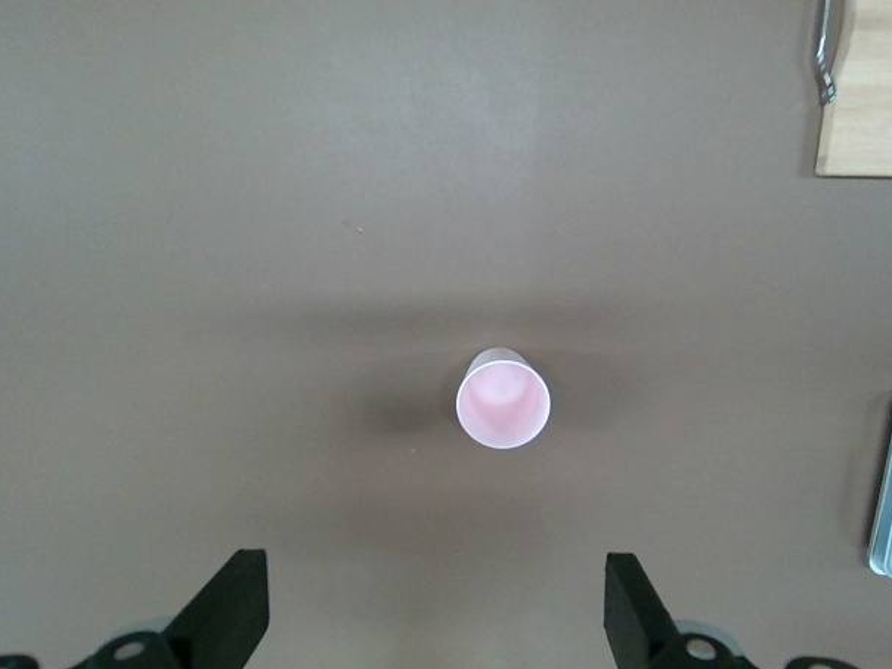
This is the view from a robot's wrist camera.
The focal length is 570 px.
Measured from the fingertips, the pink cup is 383 mm away.
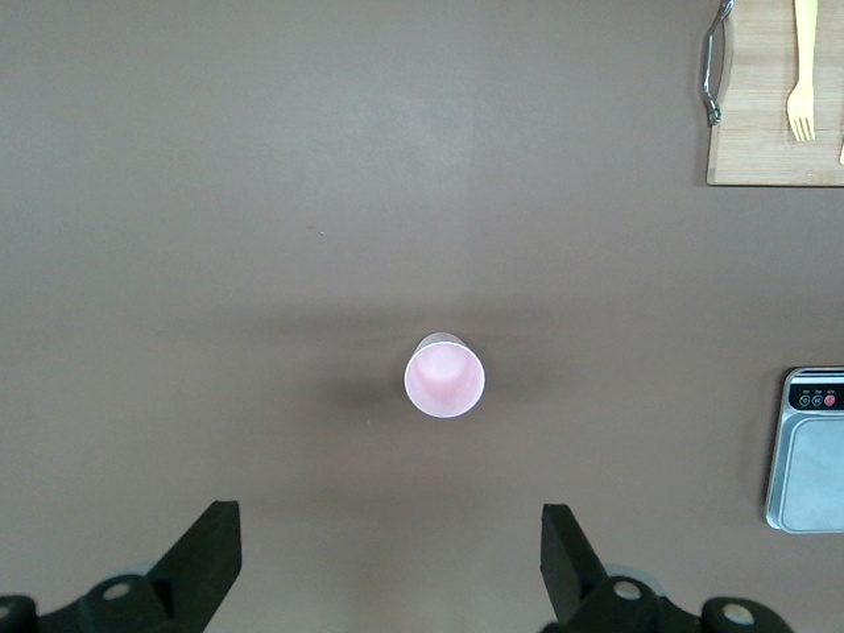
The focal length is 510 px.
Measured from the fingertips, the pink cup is 401 mm away.
